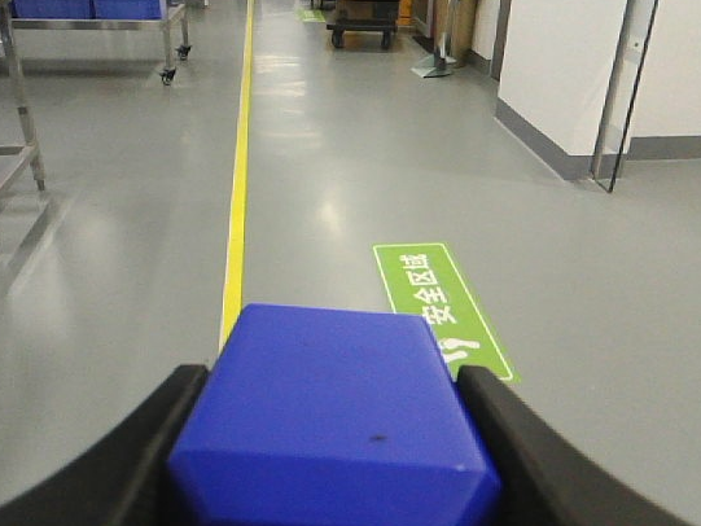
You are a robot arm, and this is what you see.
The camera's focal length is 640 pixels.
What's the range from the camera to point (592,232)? Its depth is about 244.6 cm.
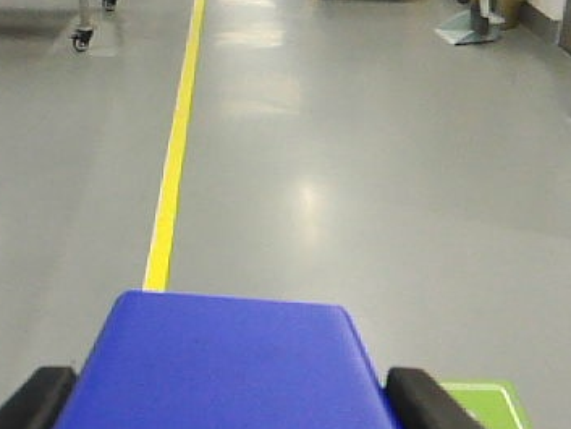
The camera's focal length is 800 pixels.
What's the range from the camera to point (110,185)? Its depth is about 242.6 cm.
